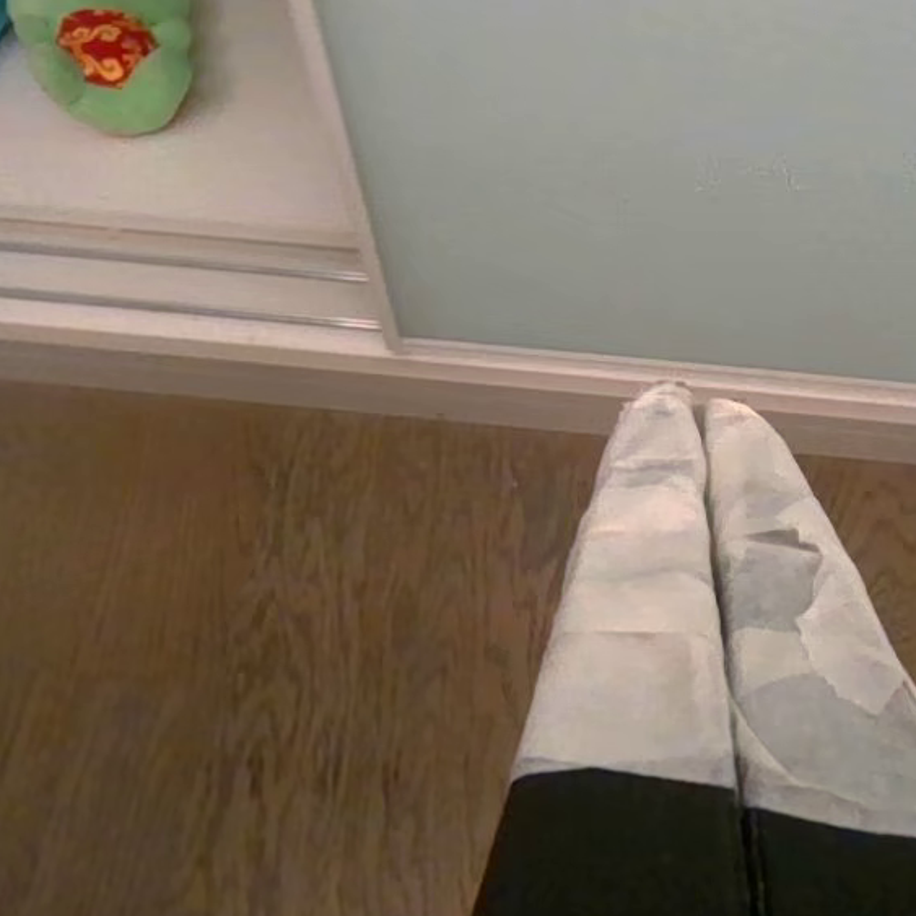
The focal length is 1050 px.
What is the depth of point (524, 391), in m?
0.751
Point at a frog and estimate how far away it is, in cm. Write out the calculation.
Location: (103, 0)
Opposite edges: (16, 37), (190, 30)
Size in the image = √((190 − 16)² + (37 − 30)²) = 174 px
Real size ≈ 12.4 cm
Distance = focal length × real size ÷ size in the image = 1050 × 12.4 ÷ 174 = 74.8 cm
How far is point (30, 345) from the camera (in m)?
0.754
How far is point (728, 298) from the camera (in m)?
0.648
